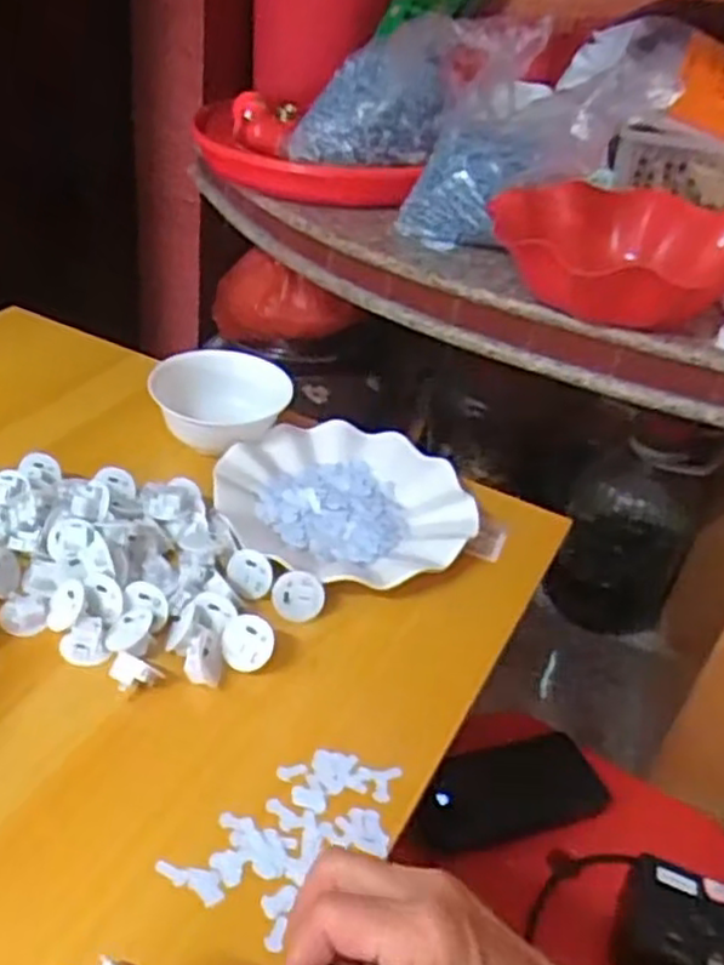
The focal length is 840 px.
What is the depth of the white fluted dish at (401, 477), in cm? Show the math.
Endpoints: (212, 475), (479, 532)
Real size ≈ 20.3 cm
Apparent size = √((479 - 212)² + (532 - 475)²) = 273 px
Distance = focal length · real size / apparent size = 840 · 20.3 / 273 = 62.5 cm
